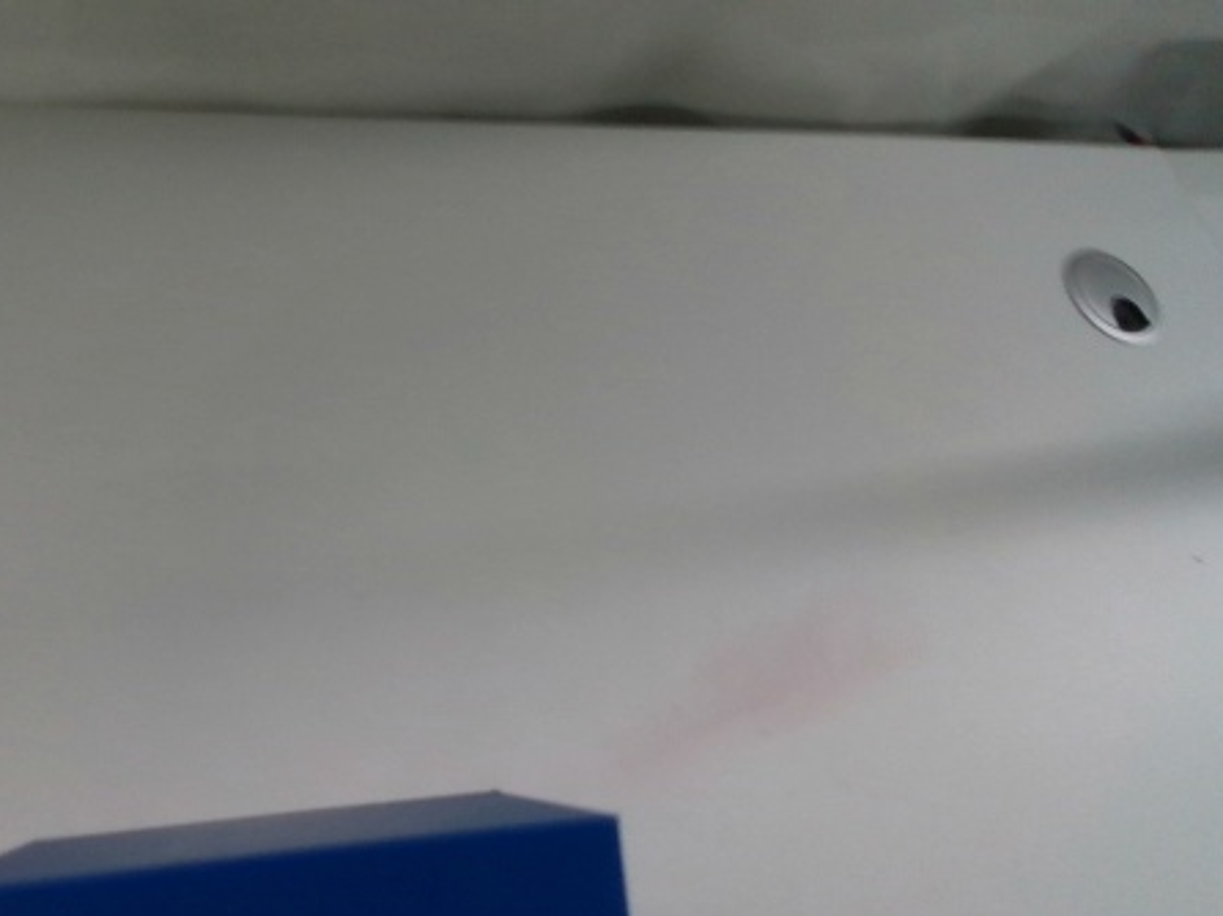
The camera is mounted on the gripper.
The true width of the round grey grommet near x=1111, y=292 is 3.9 centimeters.
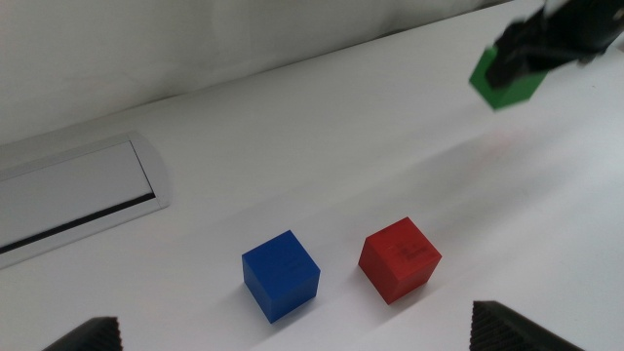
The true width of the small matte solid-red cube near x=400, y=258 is 6.5 centimeters.
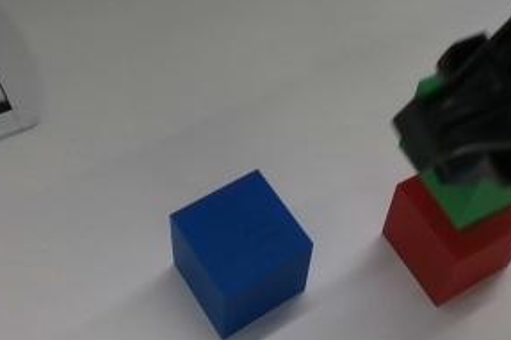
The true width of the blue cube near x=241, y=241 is 6.2 centimeters.
